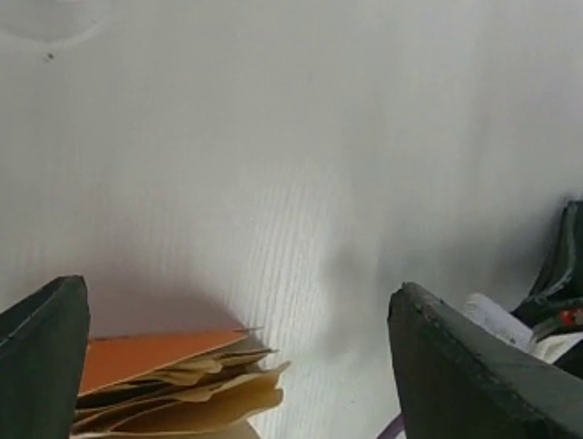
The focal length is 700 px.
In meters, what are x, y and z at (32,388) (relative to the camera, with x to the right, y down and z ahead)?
(-0.042, 0.028, 0.111)

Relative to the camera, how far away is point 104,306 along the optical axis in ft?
1.21

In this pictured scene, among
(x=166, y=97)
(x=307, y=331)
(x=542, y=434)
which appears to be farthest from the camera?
(x=307, y=331)

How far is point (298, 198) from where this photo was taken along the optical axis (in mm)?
411

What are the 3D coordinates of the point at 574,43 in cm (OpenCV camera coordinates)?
(19.0, -11.8, 48.4)

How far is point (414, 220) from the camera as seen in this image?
17.55 inches

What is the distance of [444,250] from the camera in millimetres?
457

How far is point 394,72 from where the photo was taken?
1.404ft

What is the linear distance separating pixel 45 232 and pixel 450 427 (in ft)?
0.94

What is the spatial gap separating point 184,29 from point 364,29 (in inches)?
4.36

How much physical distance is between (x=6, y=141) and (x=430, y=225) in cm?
26.0

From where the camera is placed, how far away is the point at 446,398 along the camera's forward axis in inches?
4.40

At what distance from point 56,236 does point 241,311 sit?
0.11 metres

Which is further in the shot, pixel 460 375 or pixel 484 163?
pixel 484 163

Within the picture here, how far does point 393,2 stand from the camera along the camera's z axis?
0.42m

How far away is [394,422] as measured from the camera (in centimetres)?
45.5

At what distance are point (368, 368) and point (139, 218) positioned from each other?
0.573 ft

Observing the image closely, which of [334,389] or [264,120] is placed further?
[334,389]

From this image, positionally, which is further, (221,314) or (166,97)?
(221,314)

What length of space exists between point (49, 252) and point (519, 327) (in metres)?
0.26

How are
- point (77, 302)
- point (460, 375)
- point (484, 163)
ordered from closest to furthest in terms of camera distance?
point (460, 375) → point (77, 302) → point (484, 163)

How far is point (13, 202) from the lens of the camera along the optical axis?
1.129ft

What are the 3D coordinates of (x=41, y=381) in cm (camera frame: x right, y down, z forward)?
(-4.2, 2.7, 11.5)
